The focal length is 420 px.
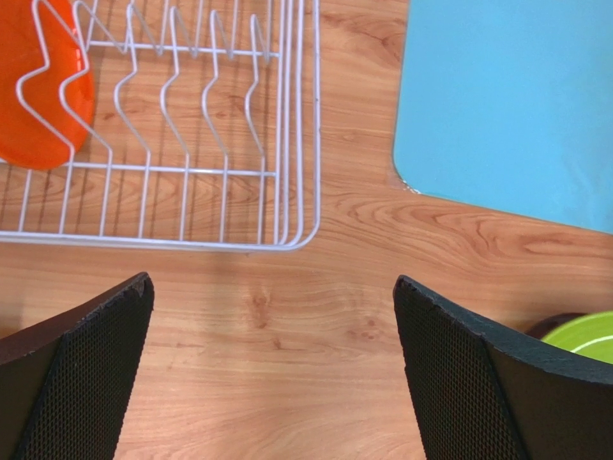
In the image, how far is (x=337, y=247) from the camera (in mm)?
353

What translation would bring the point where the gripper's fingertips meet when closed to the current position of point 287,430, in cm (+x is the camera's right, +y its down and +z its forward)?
(-0.3, 13.2, 16.3)

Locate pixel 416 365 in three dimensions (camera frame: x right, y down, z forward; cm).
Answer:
(3.3, 4.1, 12.7)

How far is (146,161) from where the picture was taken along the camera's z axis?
341mm

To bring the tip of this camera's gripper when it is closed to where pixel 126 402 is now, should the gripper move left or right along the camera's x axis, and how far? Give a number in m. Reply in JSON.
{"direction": "left", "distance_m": 0.041}

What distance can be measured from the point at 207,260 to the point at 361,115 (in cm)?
19.3

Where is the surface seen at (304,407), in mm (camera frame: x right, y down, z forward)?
(-2, 137, 318)

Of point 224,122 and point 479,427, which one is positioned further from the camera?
point 224,122

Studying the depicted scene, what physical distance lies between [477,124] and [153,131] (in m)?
0.299

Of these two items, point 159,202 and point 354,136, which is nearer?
point 159,202

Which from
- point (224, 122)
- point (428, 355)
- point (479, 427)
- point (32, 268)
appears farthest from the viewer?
point (224, 122)

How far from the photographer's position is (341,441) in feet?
1.039

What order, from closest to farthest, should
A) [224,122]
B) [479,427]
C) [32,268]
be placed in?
[479,427] → [32,268] → [224,122]

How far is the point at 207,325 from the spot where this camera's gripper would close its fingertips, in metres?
0.192

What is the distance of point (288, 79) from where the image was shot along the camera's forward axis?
0.382 meters

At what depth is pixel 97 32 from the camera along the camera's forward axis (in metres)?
0.366

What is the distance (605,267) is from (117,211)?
1.409 ft

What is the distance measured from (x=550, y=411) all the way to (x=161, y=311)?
0.965 ft

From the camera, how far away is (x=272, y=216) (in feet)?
1.149

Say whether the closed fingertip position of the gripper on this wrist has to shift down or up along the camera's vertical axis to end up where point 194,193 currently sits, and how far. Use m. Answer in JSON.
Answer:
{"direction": "up", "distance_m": 0.051}

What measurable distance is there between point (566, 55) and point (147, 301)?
0.483 metres

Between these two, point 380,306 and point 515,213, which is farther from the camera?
point 515,213

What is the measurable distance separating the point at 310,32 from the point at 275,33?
0.110ft

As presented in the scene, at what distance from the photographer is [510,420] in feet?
0.256

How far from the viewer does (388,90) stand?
399 millimetres

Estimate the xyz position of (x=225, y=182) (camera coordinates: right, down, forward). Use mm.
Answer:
(-69, -40, 348)

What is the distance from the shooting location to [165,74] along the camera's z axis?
0.366 meters
